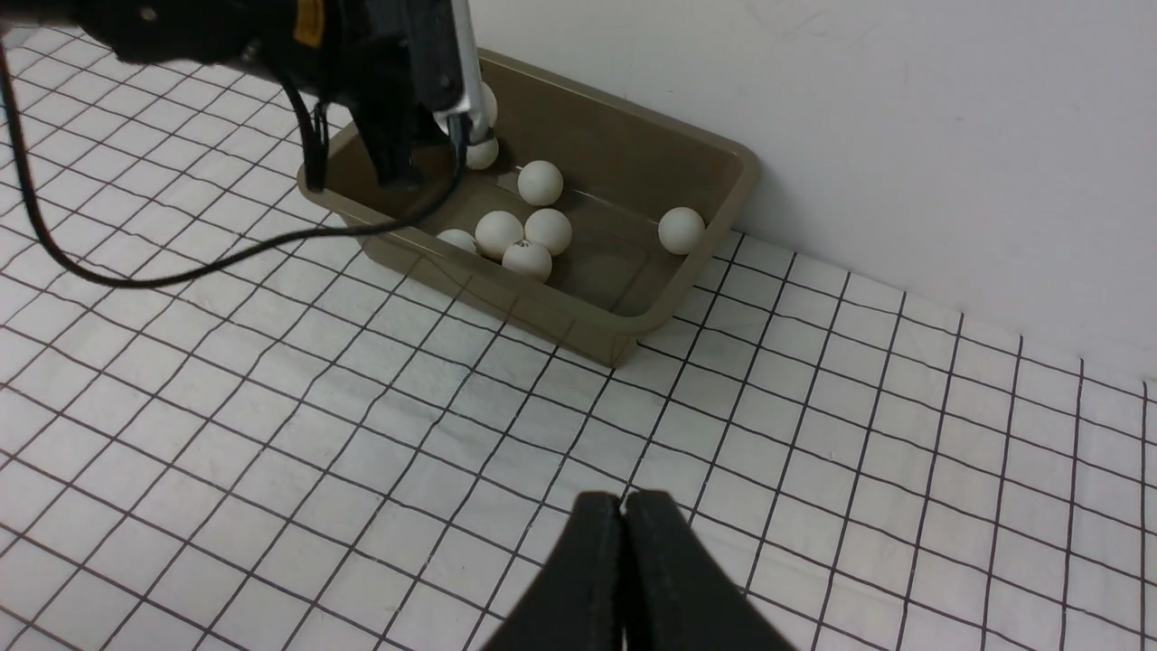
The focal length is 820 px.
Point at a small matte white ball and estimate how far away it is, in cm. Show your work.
Position in the image: (540, 177)
Edge pixels: (517, 183), (562, 183)
Apparent size = 562 - 517 = 45 px
Physical size ~ 3.9 cm
Depth = focal length * physical size / apparent size = 820 * 3.9 / 45 = 71.1 cm
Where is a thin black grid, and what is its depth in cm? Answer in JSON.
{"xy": [700, 326], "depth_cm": 65.9}
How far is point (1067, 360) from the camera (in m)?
0.66
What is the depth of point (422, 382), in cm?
61.0
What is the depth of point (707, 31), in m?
0.61
